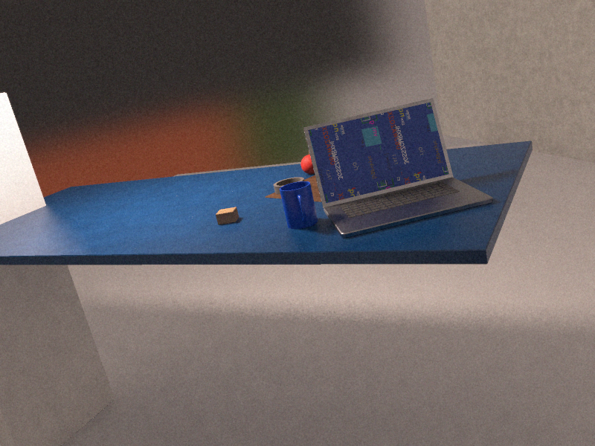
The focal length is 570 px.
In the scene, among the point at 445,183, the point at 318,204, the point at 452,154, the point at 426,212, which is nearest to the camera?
the point at 426,212

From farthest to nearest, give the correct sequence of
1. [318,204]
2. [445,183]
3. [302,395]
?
[302,395] > [318,204] > [445,183]

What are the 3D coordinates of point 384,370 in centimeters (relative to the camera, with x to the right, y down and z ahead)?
(36.1, 61.5, 235.9)

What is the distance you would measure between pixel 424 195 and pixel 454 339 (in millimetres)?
1334

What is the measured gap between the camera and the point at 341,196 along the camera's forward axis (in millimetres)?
1414

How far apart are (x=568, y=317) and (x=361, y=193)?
1529mm

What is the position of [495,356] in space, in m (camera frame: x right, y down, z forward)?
(0.802, 0.540, 2.292)

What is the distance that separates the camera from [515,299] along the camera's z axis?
8.832 ft

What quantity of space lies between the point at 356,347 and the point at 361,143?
1385 mm

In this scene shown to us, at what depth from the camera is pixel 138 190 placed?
2194mm

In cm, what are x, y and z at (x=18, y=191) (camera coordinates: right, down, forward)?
(-108.1, -12.2, 219.4)

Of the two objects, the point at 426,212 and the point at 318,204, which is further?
the point at 318,204

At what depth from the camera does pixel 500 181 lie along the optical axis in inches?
53.27

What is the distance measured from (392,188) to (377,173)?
2.08 inches

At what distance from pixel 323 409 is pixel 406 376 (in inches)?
14.44

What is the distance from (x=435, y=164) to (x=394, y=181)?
11.3 centimetres

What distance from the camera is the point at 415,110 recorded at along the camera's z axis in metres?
1.44

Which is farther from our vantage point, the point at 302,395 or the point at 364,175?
the point at 302,395

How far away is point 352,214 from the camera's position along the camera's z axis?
4.291 feet

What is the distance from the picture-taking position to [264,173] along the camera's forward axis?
2.01 meters

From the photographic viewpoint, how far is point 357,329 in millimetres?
2728

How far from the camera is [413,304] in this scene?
285.3cm

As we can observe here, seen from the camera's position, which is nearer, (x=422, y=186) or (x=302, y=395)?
(x=422, y=186)
